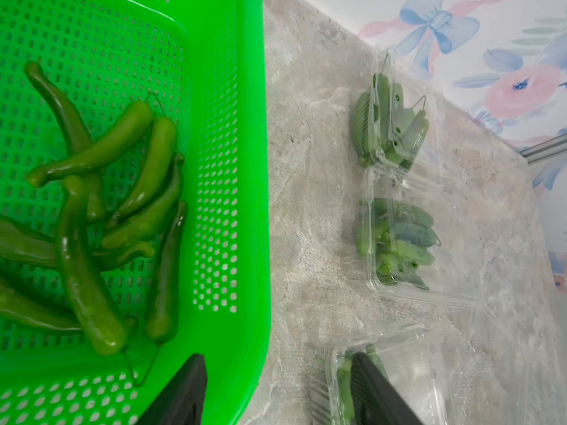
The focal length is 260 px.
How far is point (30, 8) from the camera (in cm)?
21.3
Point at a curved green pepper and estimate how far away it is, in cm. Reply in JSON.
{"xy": [125, 133], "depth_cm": 19.3}
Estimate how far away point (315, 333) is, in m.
0.266
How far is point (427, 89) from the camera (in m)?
0.511
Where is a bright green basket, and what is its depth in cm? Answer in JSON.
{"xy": [119, 35], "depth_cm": 24.3}
